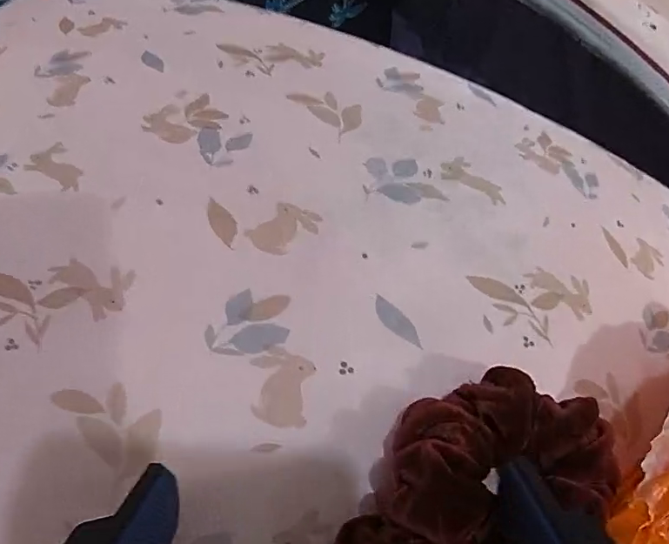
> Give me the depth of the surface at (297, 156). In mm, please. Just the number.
202
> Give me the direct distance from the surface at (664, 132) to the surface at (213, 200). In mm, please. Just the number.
300
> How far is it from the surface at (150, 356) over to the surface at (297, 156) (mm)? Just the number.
97
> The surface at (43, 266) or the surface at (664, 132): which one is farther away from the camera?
surface at (664, 132)
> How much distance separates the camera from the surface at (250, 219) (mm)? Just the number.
180
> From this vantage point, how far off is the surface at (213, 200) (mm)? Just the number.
182
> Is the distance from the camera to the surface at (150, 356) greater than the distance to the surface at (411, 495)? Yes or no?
Yes.
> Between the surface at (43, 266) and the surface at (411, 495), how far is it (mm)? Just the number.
130
